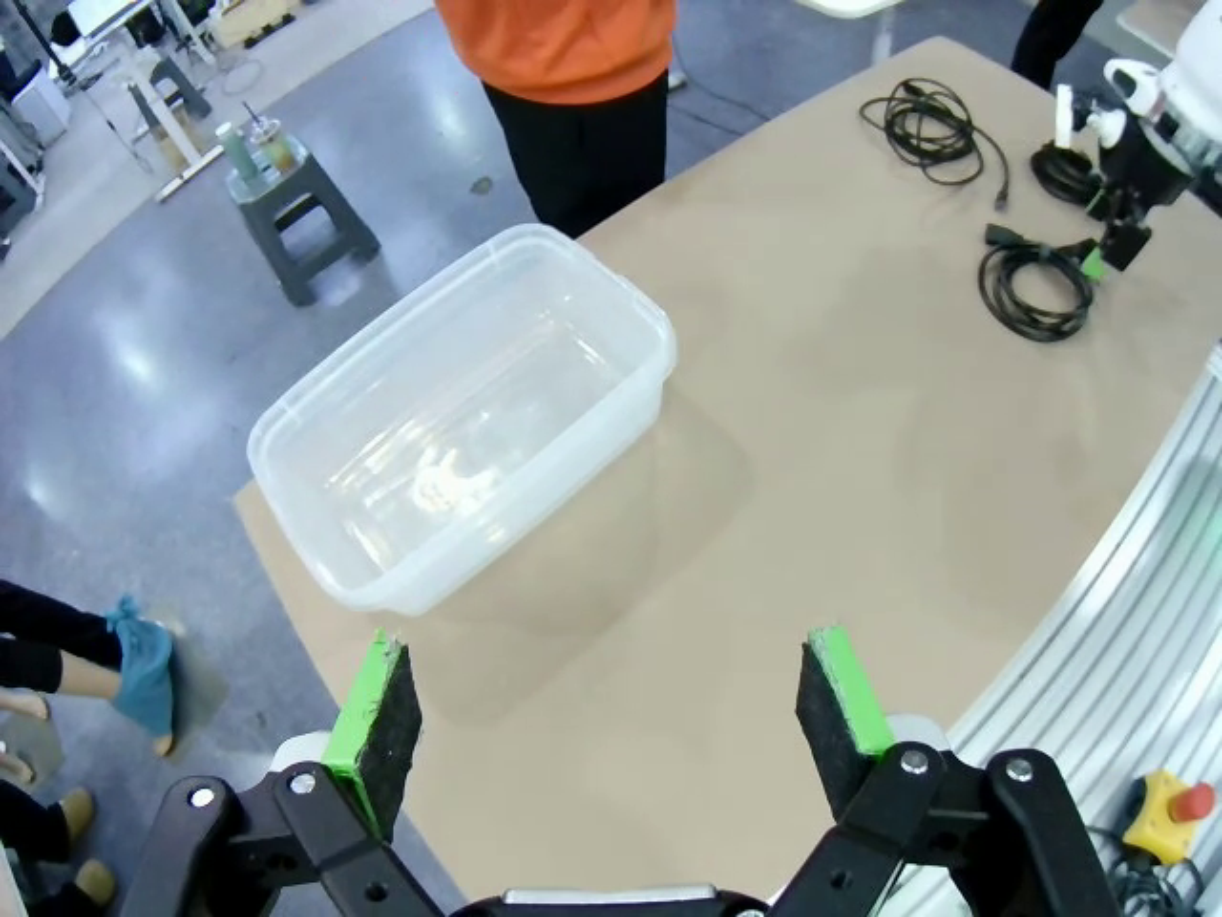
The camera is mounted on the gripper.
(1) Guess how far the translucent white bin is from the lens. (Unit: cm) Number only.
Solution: 64.3
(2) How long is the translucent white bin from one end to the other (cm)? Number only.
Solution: 33.1
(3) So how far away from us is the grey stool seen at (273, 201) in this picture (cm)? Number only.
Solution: 167.4
